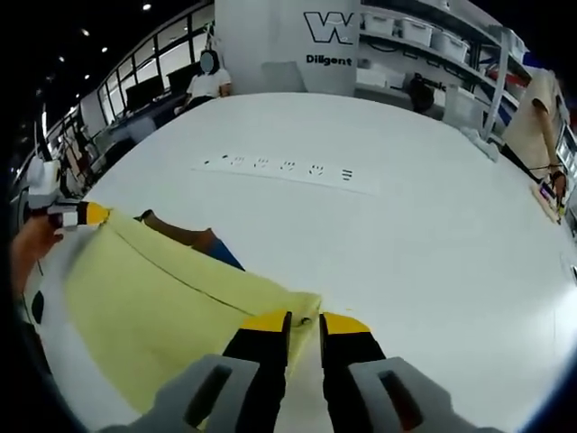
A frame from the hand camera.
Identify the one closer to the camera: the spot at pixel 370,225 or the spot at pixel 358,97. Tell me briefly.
The spot at pixel 370,225 is closer.
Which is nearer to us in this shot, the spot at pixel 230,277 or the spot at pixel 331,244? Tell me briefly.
Pretty sure it's the spot at pixel 230,277.
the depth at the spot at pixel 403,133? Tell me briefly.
Maybe 37.9 cm.
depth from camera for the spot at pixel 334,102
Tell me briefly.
53.2 cm or so.
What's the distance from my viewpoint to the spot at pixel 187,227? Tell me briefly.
Its depth is about 19.3 cm.
